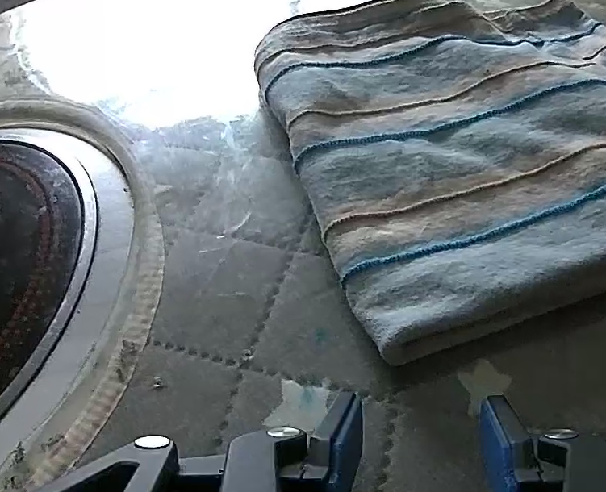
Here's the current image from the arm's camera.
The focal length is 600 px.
Operator: Work out which of the point at 555,464 and the point at 440,458 is closer to the camera. Answer in a sentence.
Robot: The point at 555,464 is closer to the camera.
Operator: Please give distance of the point at 440,458 from the point at 330,381. Tell me briefly.
Robot: Roughly 46 mm in a straight line.
Operator: Range to the point at 338,202? Tell me briefly.
Robot: Close to 238 mm.
Operator: How far is the point at 503,19 to the point at 338,202? Answer in a sentence.
Robot: That's roughly 199 mm.
